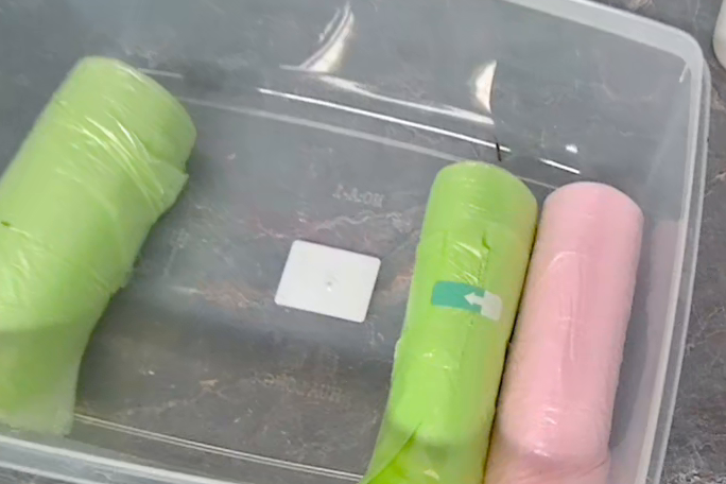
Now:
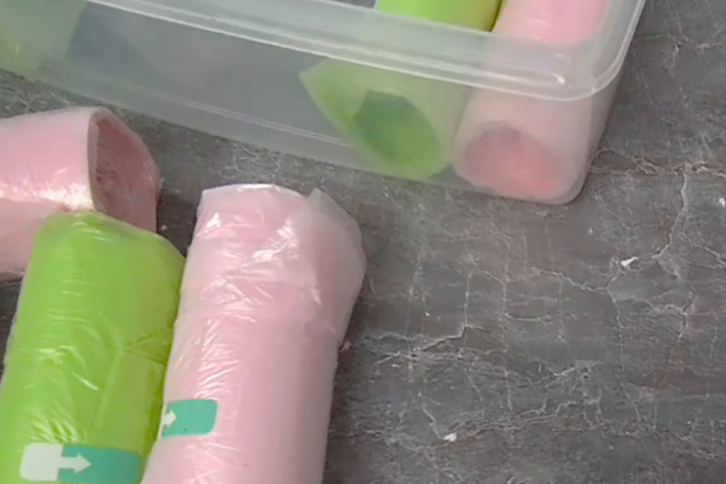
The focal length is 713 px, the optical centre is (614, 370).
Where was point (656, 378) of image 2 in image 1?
out of view
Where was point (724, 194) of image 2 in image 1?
out of view
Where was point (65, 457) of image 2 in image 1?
out of view
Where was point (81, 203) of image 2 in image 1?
out of view
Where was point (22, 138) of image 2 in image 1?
out of view
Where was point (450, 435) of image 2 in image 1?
out of view
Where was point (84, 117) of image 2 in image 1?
out of view
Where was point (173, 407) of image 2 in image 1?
out of view
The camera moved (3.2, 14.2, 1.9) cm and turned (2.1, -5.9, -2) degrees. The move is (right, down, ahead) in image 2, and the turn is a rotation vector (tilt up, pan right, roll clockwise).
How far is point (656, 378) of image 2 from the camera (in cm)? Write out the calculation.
In image 1: out of view, so can't triangulate
Depth by eye ≈ 27.6 cm
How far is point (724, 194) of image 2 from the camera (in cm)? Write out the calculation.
In image 1: out of view, so can't triangulate
Depth by eye ≈ 30.3 cm
